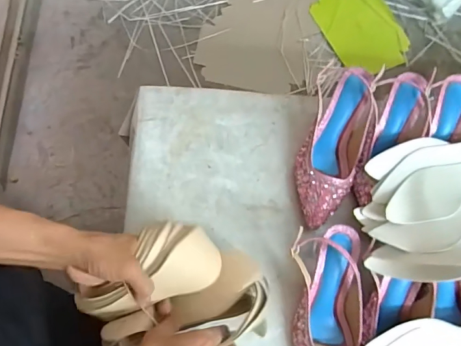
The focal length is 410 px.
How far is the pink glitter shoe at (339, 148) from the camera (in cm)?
59.3
